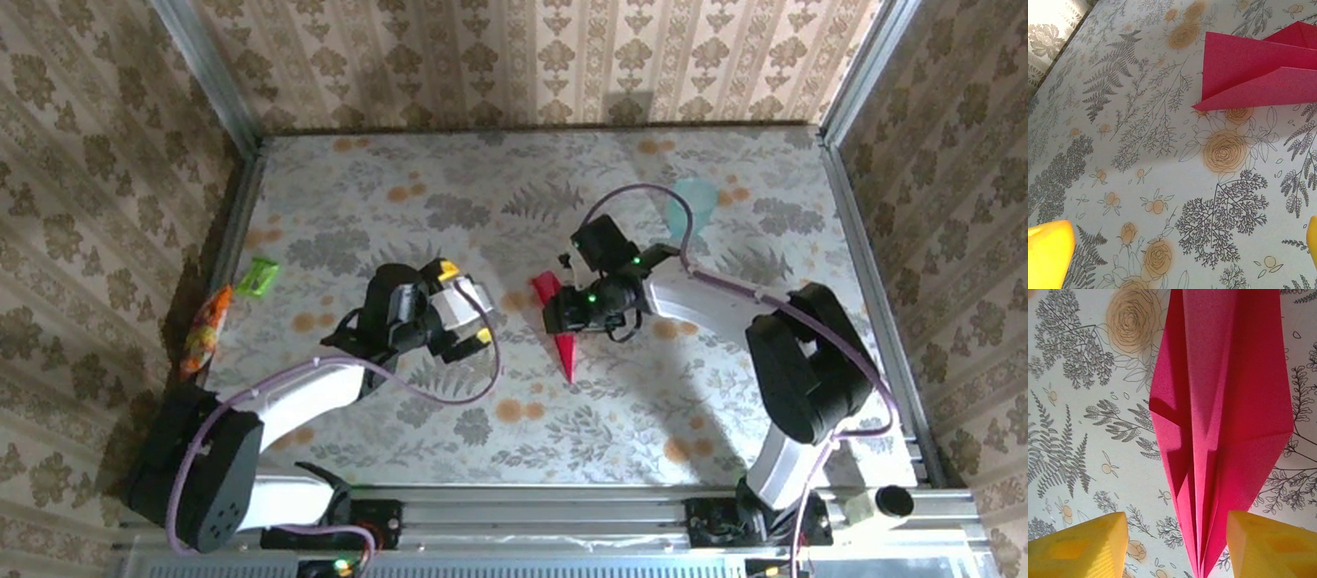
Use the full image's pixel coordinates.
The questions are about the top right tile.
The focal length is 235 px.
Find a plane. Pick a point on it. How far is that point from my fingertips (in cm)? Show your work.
Where the fingertips would meet: at (1189, 230), depth ≈ 9.4 cm
Plane: at (1273, 72), depth ≈ 16.0 cm
Forward = object depth − fingertip depth = 16.0 − 9.4 = 6.6 cm
Right of the fingertips ≈ 5.9 cm
Down from the fingertips ≈ -8.4 cm
Straight-line distance = √(forward² + right² + down²) = √(6.6² + 5.9² + (-8.4)²) = 12.2 cm
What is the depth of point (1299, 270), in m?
0.15
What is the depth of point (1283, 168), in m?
0.18
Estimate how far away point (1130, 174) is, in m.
0.24
